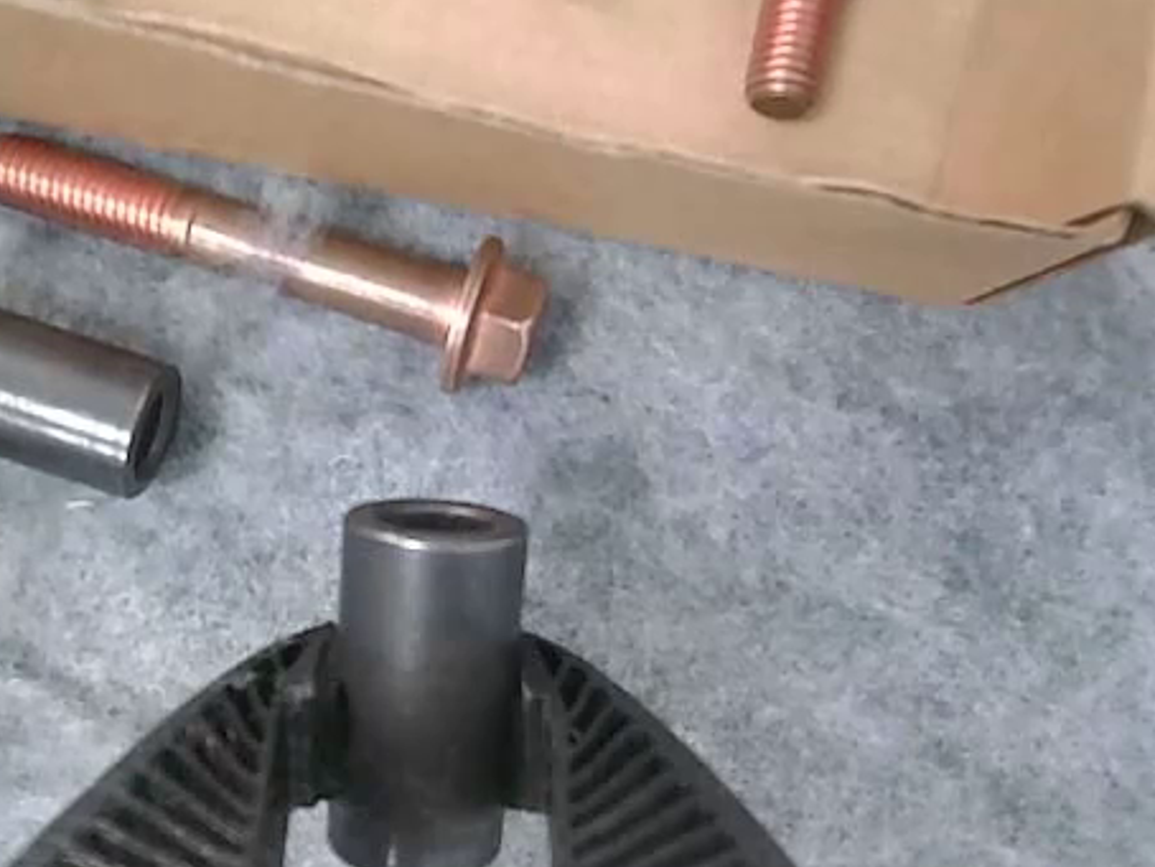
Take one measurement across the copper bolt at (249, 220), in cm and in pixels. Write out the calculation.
Actual size ~ 6.5 cm
Endpoints: (80, 150), (533, 339)
Size in the image = sqrt((533 - 80)**2 + (339 - 150)**2) = 491 px
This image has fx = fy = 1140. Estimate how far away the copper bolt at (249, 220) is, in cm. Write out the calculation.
Distance from the camera = focal length * actual size / size in the image = 1140 * 6.5 / 491 = 15.1 cm
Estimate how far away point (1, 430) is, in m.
0.138
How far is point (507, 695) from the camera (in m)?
0.117
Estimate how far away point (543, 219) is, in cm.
15.5
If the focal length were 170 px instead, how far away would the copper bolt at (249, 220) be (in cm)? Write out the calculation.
Distance from the camera = focal length * actual size / size in the image = 170 * 6.5 / 491 = 2.3 cm
